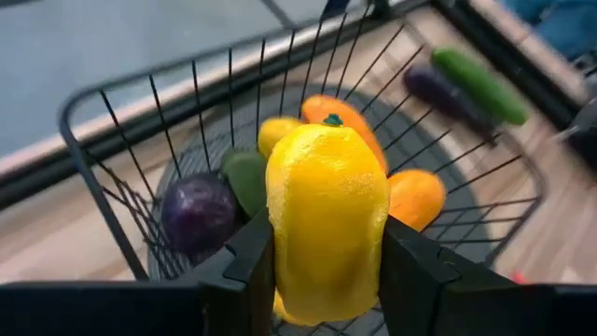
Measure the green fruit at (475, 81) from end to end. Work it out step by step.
Physical span: about 16.6 cm
Edges: (435, 48), (523, 122)
Span in the image = sqrt((523 - 435)^2 + (122 - 48)^2) = 115 px
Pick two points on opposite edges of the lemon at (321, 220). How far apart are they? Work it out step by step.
Physical span: about 3.3 cm
Edges: (273, 226), (387, 213)
Span in the image = sqrt((387 - 273)^2 + (226 - 213)^2) = 115 px
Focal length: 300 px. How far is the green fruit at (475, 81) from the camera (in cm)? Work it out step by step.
Depth = focal length * physical span / span in the image = 300 * 16.6 / 115 = 43.3 cm
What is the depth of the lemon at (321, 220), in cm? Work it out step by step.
Depth = focal length * physical span / span in the image = 300 * 3.3 / 115 = 8.6 cm
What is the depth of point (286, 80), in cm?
36.6
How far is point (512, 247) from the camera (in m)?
0.367
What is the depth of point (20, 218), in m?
0.242
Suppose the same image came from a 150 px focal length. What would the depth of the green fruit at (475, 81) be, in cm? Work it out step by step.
Depth = focal length * physical span / span in the image = 150 * 16.6 / 115 = 21.7 cm
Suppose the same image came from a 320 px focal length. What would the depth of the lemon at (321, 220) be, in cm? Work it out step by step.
Depth = focal length * physical span / span in the image = 320 * 3.3 / 115 = 9.2 cm
